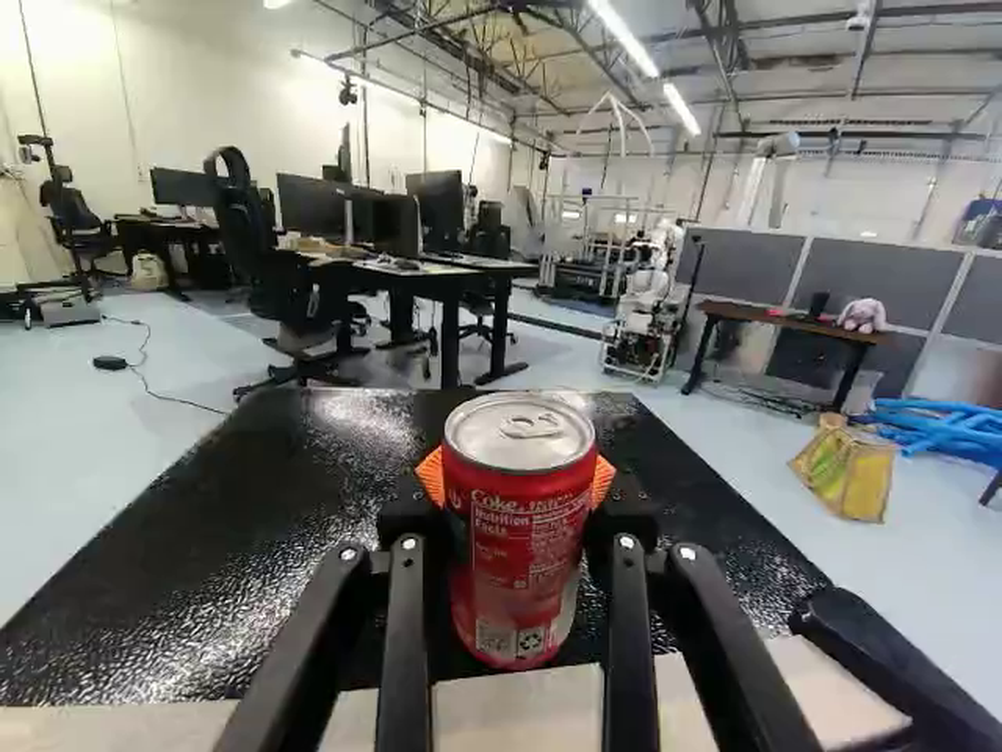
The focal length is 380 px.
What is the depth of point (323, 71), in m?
5.035
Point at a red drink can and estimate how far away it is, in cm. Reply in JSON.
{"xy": [520, 549], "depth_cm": 12.9}
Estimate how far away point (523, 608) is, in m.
0.142
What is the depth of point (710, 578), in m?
0.114
